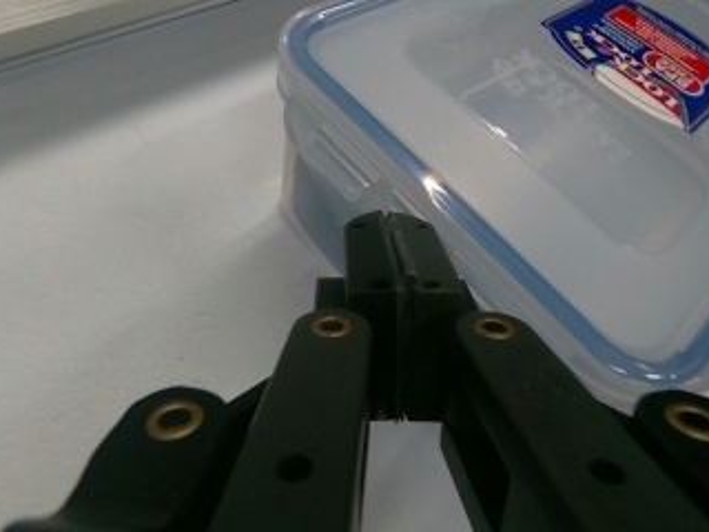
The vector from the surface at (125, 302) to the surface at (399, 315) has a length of 3.9 in.
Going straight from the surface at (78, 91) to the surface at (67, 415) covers 4.9 in.
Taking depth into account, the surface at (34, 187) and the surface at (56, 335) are 2.2 in apart.
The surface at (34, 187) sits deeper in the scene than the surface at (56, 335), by 0.9 in.
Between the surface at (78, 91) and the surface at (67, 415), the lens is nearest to the surface at (67, 415).
